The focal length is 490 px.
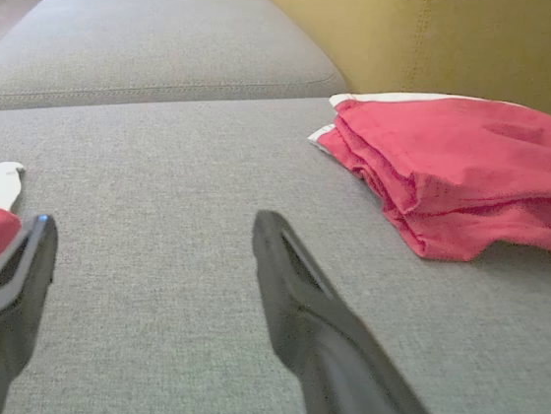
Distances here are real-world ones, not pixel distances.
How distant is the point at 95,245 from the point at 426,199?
0.175m

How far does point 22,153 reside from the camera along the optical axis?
0.323 metres

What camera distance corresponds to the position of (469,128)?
0.323 meters

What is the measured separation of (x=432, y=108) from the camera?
0.352 metres

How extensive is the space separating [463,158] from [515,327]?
92 mm

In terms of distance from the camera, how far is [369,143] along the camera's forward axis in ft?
1.076

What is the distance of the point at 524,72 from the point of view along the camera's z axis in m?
0.645

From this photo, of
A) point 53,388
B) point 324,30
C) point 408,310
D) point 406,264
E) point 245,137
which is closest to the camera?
point 53,388

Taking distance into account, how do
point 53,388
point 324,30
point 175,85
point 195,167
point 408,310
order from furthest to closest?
point 324,30 > point 175,85 > point 195,167 > point 408,310 > point 53,388

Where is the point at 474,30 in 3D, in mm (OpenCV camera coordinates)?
(219, -200, 608)

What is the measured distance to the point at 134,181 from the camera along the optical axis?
0.304 meters

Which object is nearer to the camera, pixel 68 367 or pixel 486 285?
pixel 68 367

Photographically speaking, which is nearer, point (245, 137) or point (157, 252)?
point (157, 252)

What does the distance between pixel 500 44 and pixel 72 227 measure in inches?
21.62

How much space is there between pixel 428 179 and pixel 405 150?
0.041 metres

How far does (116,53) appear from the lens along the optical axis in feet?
2.095

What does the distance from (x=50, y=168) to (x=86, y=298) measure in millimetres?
129

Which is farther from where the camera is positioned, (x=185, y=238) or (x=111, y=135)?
(x=111, y=135)

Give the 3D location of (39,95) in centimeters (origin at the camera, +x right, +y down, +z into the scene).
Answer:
(-29.7, -14.4, 56.9)

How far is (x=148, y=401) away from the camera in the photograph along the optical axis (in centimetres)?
18.8

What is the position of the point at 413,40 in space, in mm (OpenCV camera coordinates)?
(160, -199, 629)

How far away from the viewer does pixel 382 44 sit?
2.175ft

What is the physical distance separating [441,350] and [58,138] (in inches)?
11.29
